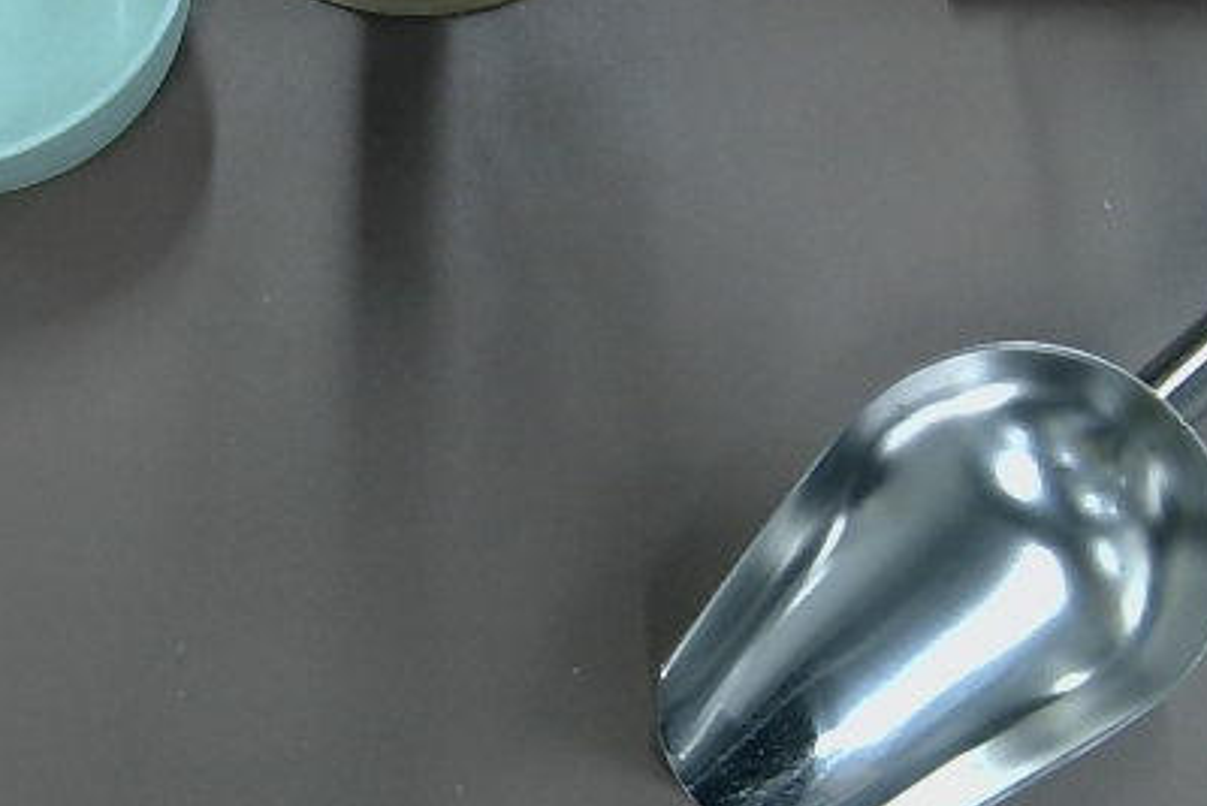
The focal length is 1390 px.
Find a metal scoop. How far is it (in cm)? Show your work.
Location: (994, 569)
Endpoints: (969, 351), (1166, 691)
Size in the image = √((1166 - 969)² + (691 - 351)²) = 393 px
Physical size ≈ 9.3 cm
Distance = focal length × physical size / size in the image = 1390 × 9.3 / 393 = 32.9 cm
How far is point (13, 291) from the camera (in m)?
0.403
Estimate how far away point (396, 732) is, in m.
0.369
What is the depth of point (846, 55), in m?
0.416
